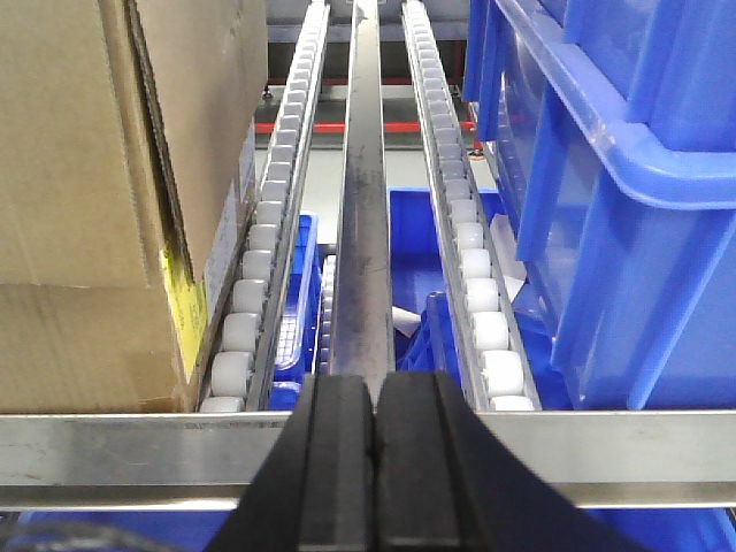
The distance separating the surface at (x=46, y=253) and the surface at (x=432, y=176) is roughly 38.6 cm.
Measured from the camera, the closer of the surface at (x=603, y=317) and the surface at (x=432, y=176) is the surface at (x=603, y=317).
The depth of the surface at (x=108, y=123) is 20.9 cm.
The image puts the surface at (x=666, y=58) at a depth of 22.3 cm.
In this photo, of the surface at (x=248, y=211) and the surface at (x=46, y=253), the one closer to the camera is the surface at (x=46, y=253).
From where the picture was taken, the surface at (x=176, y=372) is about 30.3 cm away.
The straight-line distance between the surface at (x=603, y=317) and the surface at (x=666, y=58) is 13.0 cm.
